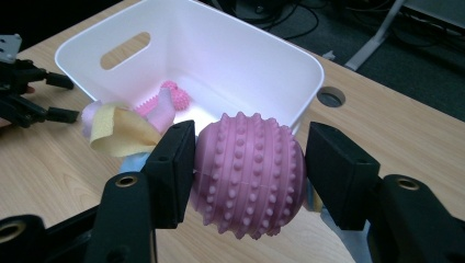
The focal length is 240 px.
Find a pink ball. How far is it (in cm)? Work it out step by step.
Pixel: (247, 193)
Opposite edges: (195, 169), (304, 182)
Span in the image = sqrt((304 - 195)**2 + (182 - 169)**2) = 110 px
True span ~ 4.5 cm
Distance from the camera = focal length * true span / span in the image = 240 * 4.5 / 110 = 9.8 cm
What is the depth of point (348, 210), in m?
0.08
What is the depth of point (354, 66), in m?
1.32
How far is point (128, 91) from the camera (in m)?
0.37
